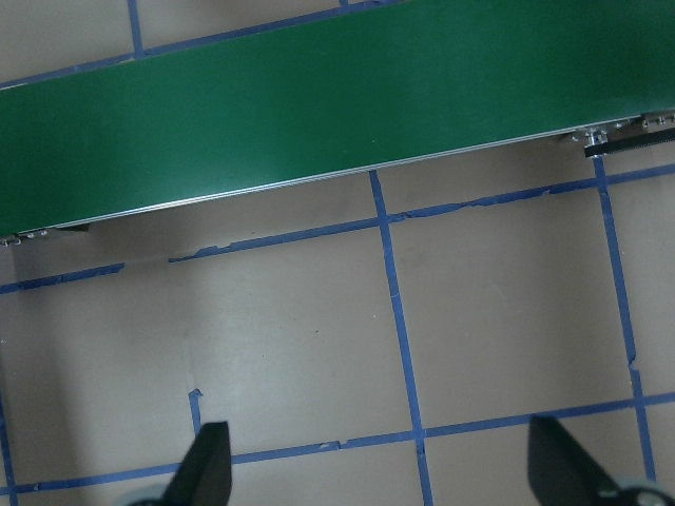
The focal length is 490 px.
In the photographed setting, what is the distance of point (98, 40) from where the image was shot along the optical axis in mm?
563

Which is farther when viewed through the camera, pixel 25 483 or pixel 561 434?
pixel 25 483

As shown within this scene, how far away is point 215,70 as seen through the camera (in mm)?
482

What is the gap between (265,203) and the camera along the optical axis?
0.551m

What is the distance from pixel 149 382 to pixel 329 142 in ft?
1.124

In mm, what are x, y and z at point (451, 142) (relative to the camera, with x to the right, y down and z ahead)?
(104, -104, 463)

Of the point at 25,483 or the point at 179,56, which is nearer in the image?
the point at 179,56

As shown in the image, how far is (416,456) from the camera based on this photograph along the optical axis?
539 mm

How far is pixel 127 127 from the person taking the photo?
0.489 meters

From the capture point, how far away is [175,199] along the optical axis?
0.481 metres

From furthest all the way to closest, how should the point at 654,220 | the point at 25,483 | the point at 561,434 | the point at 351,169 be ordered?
the point at 25,483 > the point at 654,220 > the point at 351,169 > the point at 561,434

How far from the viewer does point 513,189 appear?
0.531m

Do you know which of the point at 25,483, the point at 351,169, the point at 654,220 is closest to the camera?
the point at 351,169

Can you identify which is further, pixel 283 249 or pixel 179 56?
pixel 283 249

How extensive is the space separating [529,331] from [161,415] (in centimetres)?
42.5

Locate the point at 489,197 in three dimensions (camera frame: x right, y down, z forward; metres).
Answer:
(0.162, -0.060, 0.533)

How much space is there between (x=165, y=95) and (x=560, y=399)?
20.53 inches

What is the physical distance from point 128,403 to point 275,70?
1.334 feet

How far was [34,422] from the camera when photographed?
57.1 centimetres

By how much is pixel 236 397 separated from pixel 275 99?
329mm

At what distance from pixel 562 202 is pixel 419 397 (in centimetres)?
26.4

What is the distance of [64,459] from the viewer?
569 millimetres

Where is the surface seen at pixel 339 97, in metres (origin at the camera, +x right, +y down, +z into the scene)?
(-0.003, -0.150, 0.473)
